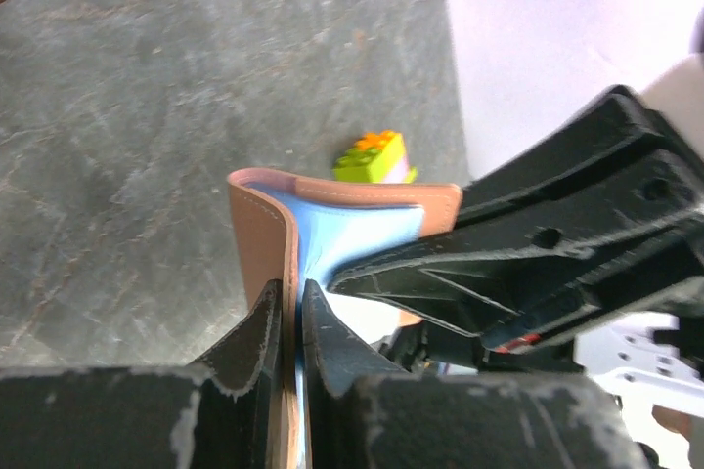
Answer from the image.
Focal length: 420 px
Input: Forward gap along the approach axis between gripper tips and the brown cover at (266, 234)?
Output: 0.013m
